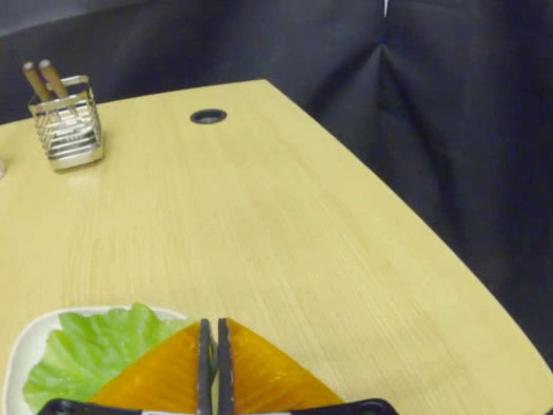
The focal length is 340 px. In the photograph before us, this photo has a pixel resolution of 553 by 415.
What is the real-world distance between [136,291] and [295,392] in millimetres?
184

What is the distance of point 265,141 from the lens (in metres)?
0.45

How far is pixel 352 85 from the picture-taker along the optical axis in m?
0.83

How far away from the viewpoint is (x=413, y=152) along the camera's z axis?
783 millimetres

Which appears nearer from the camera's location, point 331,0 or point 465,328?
point 465,328

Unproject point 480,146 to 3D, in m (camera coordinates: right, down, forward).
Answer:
(0.433, -0.129, 0.603)

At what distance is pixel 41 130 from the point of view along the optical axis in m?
0.34

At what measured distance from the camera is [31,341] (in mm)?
174

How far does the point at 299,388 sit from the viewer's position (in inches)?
3.77

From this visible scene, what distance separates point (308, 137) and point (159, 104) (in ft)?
0.98

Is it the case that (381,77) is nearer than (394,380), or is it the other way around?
(394,380)

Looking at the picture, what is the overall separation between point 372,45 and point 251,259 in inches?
29.88

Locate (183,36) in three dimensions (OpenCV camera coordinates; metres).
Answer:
(-0.199, -0.440, 0.651)

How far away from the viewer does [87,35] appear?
0.56m

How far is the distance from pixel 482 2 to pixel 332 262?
2.096ft

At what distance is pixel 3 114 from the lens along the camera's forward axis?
0.57 meters

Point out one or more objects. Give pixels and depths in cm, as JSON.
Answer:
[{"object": "white tray", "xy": [20, 361], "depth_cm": 15.7}, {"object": "wooden table", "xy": [262, 232], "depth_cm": 30.6}, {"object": "leafy greens", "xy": [86, 352], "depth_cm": 16.6}]

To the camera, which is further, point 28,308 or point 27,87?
point 27,87
